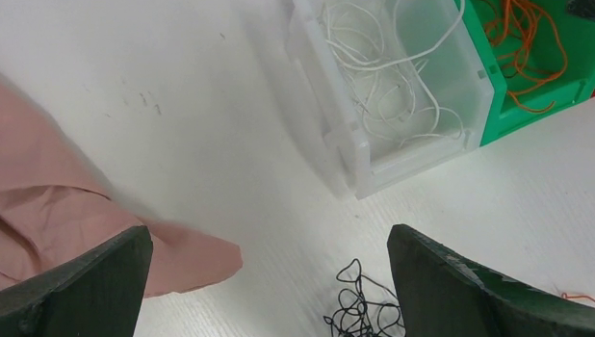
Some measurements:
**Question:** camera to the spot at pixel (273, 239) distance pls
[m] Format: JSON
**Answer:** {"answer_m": 0.369}

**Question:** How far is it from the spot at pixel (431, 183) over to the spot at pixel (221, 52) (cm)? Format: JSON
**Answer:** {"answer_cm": 23.0}

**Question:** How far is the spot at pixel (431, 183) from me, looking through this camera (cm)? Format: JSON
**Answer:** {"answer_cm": 39.8}

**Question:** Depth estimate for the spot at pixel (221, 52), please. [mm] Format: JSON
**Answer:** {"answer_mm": 379}

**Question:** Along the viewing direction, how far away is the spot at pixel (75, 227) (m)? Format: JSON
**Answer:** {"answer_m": 0.305}

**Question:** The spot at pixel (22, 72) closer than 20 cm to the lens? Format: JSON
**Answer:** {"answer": false}

